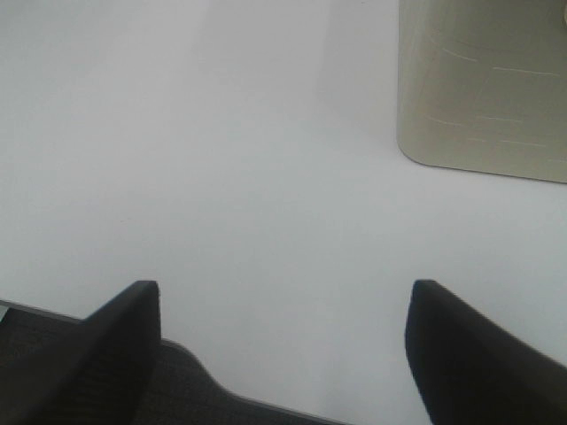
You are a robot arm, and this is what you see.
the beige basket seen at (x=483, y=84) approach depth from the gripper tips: 9.1 in
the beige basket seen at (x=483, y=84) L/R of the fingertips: right
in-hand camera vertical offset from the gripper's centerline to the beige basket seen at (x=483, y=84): up: 1.3 in
